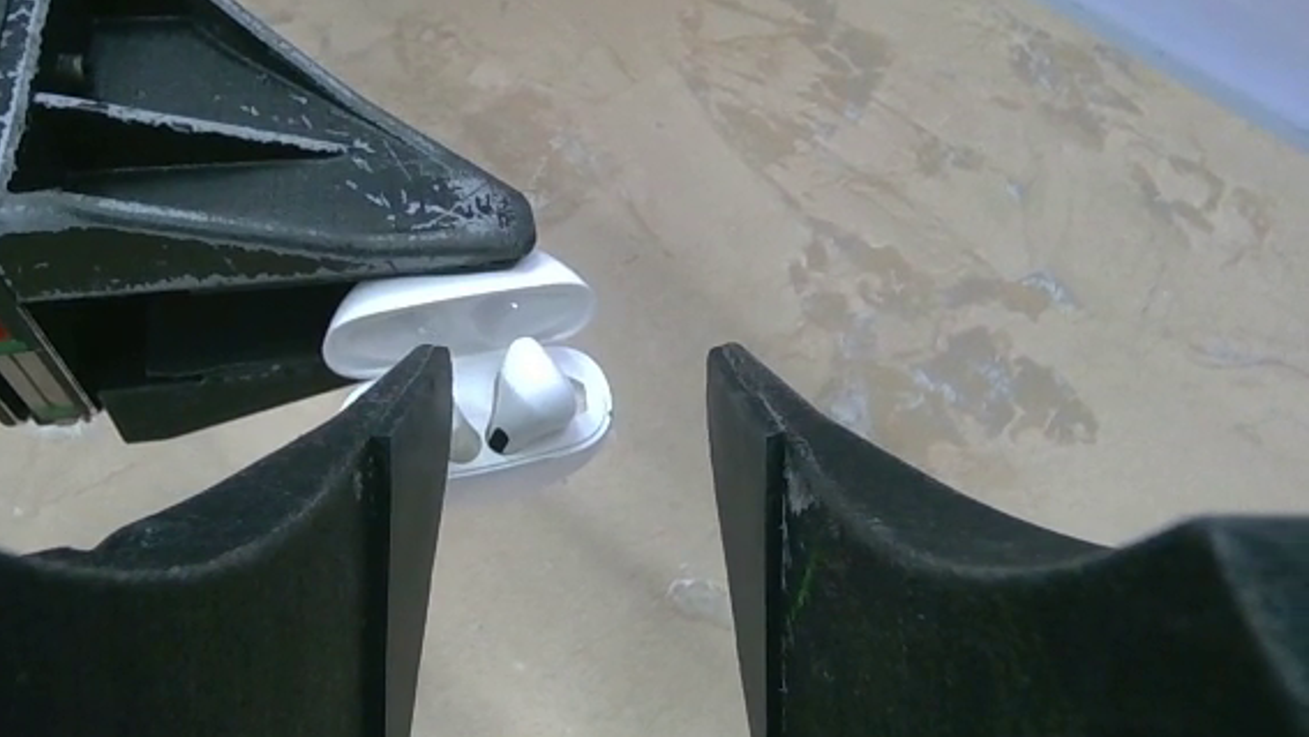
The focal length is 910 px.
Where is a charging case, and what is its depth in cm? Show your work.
Location: (469, 313)
Edge pixels: (449, 276), (491, 494)
Apparent size = sqrt((491 - 449)**2 + (494 - 276)**2) = 222 px
True size ~ 4.0 cm
Distance from the camera = focal length * true size / apparent size = 910 * 4.0 / 222 = 16.4 cm
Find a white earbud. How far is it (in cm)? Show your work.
Location: (532, 391)
Edge pixels: (527, 447), (544, 349)
Apparent size = sqrt((544 - 527)**2 + (447 - 349)**2) = 99 px
True size ~ 1.7 cm
Distance from the camera = focal length * true size / apparent size = 910 * 1.7 / 99 = 15.6 cm
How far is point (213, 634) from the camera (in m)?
0.055
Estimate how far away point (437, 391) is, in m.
0.132
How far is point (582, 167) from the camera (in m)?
0.398
